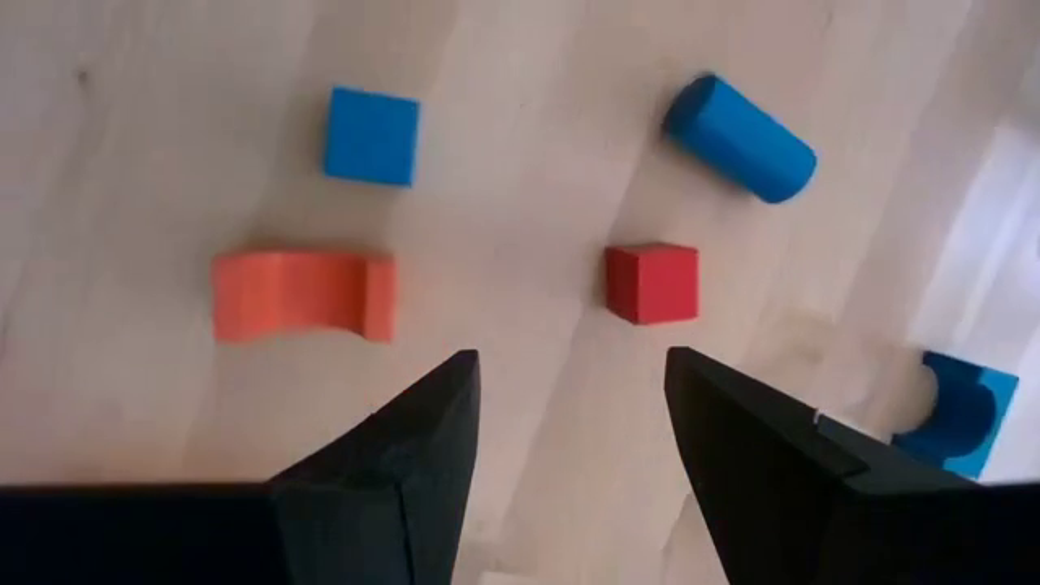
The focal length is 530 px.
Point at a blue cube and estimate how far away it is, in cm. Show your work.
Position in the image: (371, 134)
Edges: (325, 131), (417, 143)
Span in the image = sqrt((417 - 325)**2 + (143 - 131)**2) = 93 px
Physical span ~ 3.1 cm
Distance from the camera = focal length * physical span / span in the image = 530 * 3.1 / 93 = 17.7 cm
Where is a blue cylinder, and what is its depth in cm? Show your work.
Position in the image: (740, 137)
Edges: (677, 94), (801, 190)
Span in the image = sqrt((801 - 677)**2 + (190 - 94)**2) = 157 px
Physical span ~ 6.9 cm
Distance from the camera = focal length * physical span / span in the image = 530 * 6.9 / 157 = 23.3 cm
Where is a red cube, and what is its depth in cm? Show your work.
Position in the image: (650, 281)
Edges: (605, 284), (699, 284)
Span in the image = 699 - 605 = 94 px
Physical span ~ 4.1 cm
Distance from the camera = focal length * physical span / span in the image = 530 * 4.1 / 94 = 23.1 cm
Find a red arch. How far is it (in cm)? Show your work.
Position in the image: (301, 293)
Edges: (213, 294), (395, 296)
Span in the image = sqrt((395 - 213)**2 + (296 - 294)**2) = 182 px
Physical span ~ 6.2 cm
Distance from the camera = focal length * physical span / span in the image = 530 * 6.2 / 182 = 18.1 cm
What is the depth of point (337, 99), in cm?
17.5
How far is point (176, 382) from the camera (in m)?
0.207
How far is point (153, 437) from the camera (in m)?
0.209
